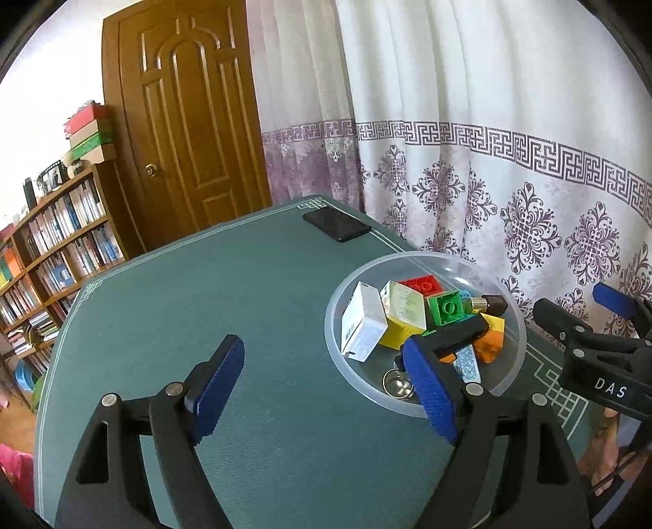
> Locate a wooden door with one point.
(183, 122)
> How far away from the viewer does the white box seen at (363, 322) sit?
208 mm.
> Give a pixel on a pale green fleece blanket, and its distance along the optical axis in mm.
Not visible.
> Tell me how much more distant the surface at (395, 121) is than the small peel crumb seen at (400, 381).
Not found.
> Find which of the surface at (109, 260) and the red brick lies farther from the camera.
The surface at (109, 260).
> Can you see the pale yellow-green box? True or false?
True.
